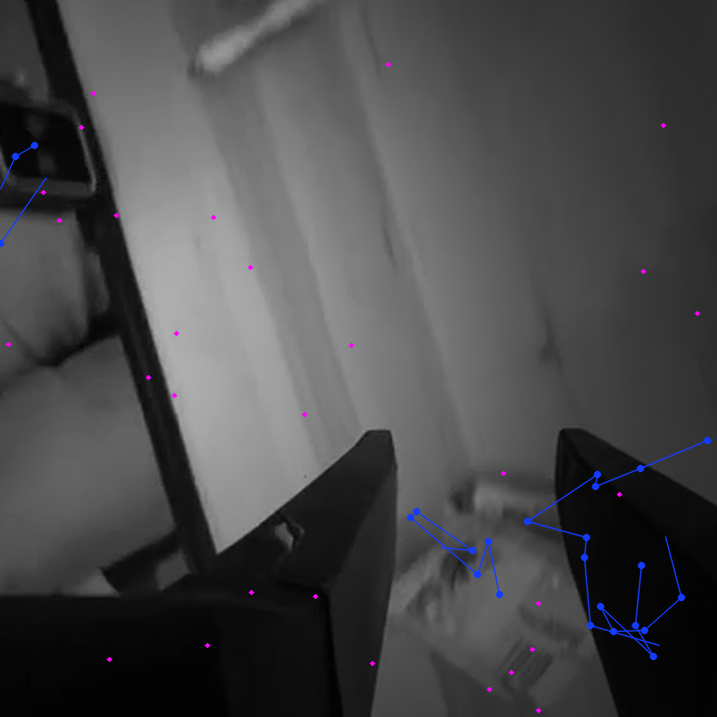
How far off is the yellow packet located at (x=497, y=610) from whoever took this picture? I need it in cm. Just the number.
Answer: 23.8
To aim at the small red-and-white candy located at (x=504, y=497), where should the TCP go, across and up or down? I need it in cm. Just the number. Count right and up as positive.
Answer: 1.7, -7.8
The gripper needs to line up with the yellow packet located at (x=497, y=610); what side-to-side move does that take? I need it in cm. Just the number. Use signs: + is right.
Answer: 1.4
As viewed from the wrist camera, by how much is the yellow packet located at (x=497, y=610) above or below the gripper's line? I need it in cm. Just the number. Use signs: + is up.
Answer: -11.5
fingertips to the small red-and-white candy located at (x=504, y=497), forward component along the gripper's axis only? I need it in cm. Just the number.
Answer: 11.2
